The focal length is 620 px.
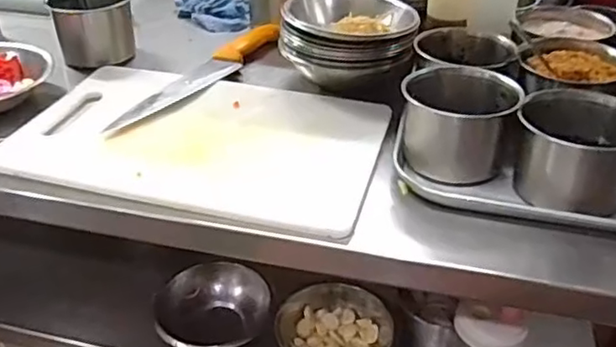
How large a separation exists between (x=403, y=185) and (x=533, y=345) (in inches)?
17.71

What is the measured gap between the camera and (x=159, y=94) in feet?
2.519

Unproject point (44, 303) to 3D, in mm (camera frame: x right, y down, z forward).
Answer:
(-454, 225, 1062)

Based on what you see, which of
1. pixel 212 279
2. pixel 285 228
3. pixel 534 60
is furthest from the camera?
pixel 212 279

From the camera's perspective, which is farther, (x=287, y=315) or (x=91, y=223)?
(x=287, y=315)

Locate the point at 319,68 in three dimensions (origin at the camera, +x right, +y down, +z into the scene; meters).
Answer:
(0.014, -0.133, 0.788)

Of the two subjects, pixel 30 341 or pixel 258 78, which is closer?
pixel 258 78

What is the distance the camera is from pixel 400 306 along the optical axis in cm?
84.2

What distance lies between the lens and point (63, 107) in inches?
30.34

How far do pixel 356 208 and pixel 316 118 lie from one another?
17.9 cm

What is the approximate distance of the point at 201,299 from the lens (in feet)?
3.039

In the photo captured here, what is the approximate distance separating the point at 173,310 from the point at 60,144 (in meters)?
0.304

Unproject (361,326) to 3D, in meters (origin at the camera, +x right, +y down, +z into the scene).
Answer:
(0.076, 0.217, 0.882)

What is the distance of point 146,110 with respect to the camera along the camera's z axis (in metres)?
0.737

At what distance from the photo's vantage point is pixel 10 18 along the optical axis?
38.49 inches

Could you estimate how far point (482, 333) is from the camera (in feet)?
2.297

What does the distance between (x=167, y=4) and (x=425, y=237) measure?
2.186ft

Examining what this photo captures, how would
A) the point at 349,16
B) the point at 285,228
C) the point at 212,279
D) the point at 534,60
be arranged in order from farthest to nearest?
the point at 212,279
the point at 349,16
the point at 534,60
the point at 285,228

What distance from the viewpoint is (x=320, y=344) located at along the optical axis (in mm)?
861

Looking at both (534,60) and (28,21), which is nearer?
(534,60)

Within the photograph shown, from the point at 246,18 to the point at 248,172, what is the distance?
43.9 cm

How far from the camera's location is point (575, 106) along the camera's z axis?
0.603 meters

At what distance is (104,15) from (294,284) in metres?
0.466
